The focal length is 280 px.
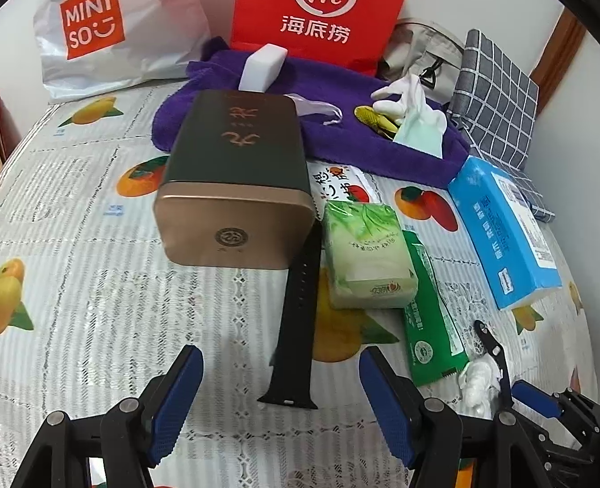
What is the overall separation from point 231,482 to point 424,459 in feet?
0.350

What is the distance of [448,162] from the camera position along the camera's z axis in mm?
263

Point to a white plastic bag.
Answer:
[106,27]

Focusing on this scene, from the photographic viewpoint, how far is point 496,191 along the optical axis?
223 millimetres

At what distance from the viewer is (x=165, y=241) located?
0.139 m

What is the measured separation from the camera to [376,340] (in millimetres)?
165

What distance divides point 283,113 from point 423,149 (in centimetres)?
18.3

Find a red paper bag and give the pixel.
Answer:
[322, 9]

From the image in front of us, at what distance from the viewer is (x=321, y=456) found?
0.116 metres

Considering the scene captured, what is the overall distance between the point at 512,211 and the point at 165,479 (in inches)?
13.51

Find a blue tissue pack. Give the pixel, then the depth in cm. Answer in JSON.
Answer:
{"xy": [504, 233], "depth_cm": 20.9}

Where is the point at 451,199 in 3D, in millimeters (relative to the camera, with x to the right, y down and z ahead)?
(178, -57, 286)

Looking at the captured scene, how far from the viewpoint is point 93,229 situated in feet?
0.517

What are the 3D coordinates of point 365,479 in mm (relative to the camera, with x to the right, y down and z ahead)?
(42, 133, 112)

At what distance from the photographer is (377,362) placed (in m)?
0.096

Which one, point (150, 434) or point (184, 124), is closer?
point (150, 434)

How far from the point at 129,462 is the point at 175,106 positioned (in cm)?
24.0

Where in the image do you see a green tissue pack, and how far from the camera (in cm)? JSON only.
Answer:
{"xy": [368, 254], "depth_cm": 16.6}

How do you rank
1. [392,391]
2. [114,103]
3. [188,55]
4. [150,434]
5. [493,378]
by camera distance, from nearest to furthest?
[150,434] → [392,391] → [493,378] → [114,103] → [188,55]

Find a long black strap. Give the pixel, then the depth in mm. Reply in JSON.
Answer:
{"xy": [296, 317], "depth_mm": 159}

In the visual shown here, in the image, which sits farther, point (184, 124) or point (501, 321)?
point (501, 321)

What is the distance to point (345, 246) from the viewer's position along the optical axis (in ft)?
0.558

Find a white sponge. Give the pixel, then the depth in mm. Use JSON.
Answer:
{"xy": [264, 69], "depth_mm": 263}
